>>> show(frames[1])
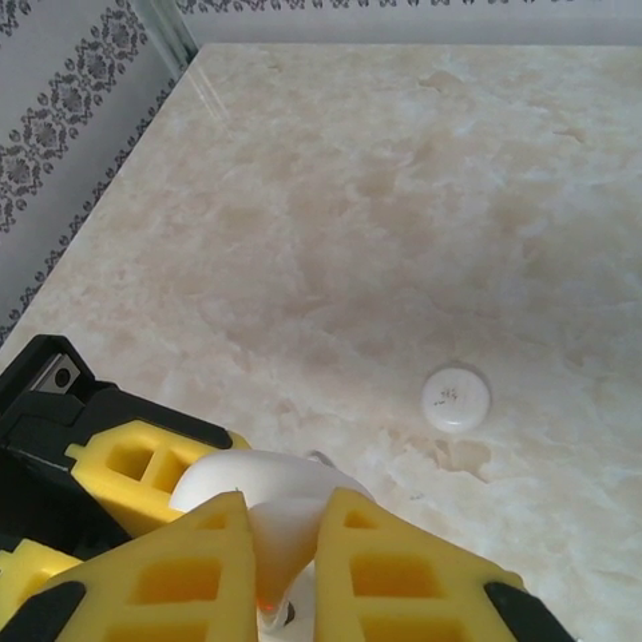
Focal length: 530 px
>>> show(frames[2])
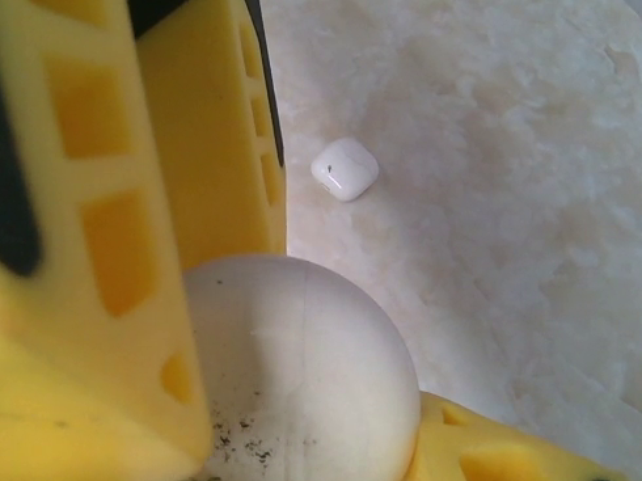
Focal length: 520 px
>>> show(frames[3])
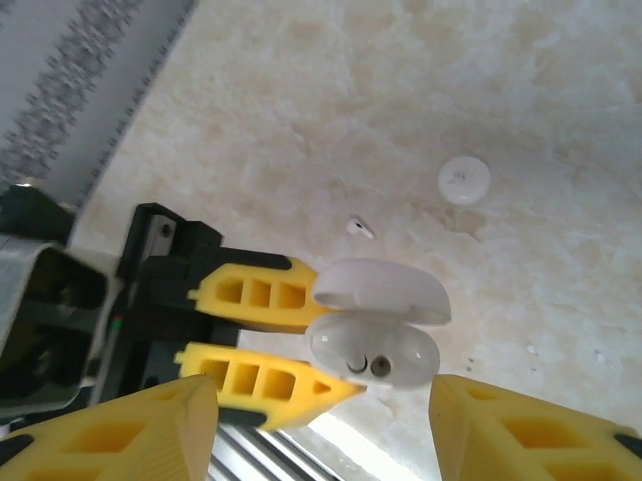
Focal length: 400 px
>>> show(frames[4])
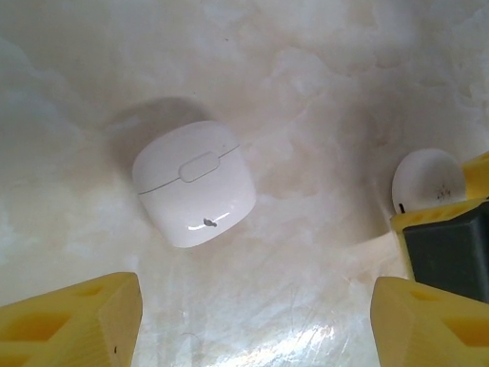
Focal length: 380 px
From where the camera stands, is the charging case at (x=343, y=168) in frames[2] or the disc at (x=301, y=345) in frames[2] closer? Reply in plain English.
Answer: Looks like the disc.
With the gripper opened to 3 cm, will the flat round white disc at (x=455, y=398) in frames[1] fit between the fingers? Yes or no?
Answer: No.
